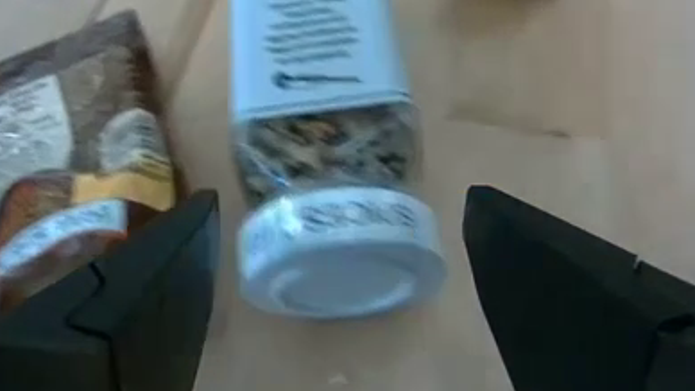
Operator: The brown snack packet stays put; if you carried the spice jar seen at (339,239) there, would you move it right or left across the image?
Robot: left
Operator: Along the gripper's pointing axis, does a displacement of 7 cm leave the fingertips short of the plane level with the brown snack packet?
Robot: Nope.
